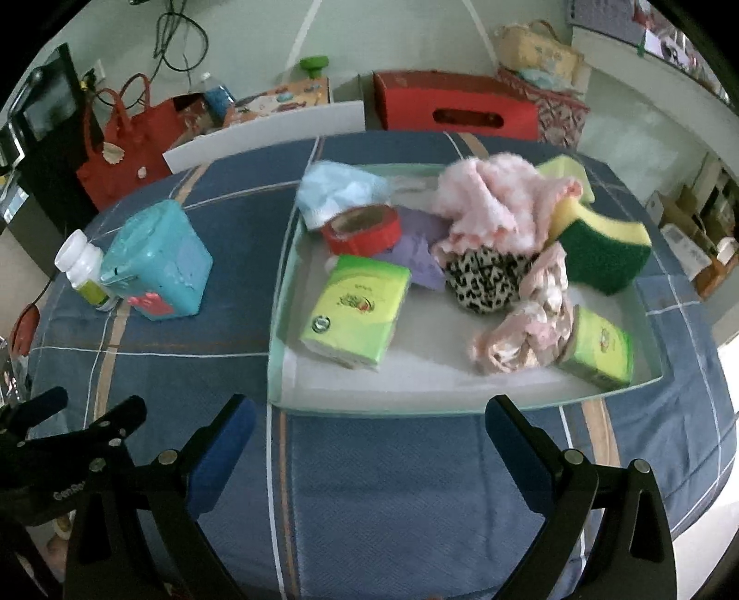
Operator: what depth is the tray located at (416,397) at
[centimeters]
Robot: 17 centimeters.
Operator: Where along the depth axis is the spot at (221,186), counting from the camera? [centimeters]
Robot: 33 centimeters.
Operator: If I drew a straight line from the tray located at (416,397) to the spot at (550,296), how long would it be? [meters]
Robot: 0.11 meters.
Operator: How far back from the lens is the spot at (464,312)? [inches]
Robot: 8 inches.
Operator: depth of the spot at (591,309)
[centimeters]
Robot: 19 centimeters.
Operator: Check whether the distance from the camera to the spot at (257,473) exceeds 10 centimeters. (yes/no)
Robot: Yes.
